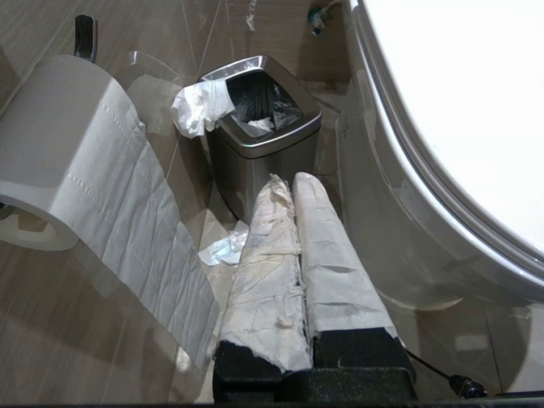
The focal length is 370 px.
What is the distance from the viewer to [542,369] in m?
0.661

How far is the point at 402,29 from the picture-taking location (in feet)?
1.702

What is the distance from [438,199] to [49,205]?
0.365 metres

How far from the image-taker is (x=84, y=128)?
0.664ft

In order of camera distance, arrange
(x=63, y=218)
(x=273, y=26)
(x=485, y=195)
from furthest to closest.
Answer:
1. (x=273, y=26)
2. (x=485, y=195)
3. (x=63, y=218)

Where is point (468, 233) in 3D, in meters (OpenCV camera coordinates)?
(0.199, 0.030, 0.382)

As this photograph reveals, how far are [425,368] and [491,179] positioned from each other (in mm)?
423

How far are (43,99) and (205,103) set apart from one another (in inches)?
19.14

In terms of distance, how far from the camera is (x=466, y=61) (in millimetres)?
494

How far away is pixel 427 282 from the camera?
0.572 m

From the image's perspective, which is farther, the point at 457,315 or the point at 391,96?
the point at 457,315

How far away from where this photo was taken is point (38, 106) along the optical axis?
0.636ft

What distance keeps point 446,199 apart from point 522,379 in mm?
484

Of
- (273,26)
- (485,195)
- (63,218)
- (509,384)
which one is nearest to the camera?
(63,218)

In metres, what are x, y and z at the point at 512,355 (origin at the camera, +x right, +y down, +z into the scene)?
(0.429, 0.271, 0.670)

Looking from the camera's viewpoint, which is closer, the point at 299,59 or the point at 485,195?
the point at 485,195

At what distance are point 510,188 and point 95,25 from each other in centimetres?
41.4

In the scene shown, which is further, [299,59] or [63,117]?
[299,59]

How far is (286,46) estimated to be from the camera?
1.082 metres

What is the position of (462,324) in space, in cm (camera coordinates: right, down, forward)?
(35.7, 22.7, 70.1)

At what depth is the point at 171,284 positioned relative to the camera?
1.167ft

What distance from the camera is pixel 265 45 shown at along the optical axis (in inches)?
42.71

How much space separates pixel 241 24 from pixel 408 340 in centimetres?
89.1
